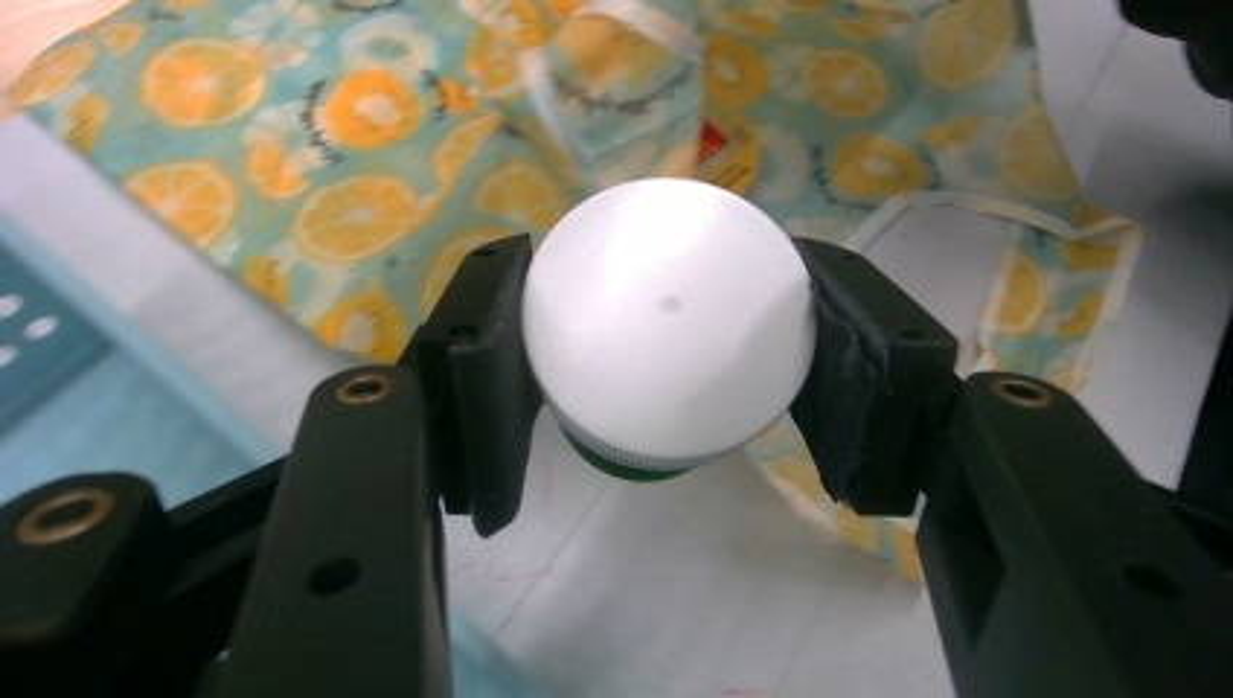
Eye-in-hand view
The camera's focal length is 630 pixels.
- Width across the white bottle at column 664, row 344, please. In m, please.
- 0.039 meters.
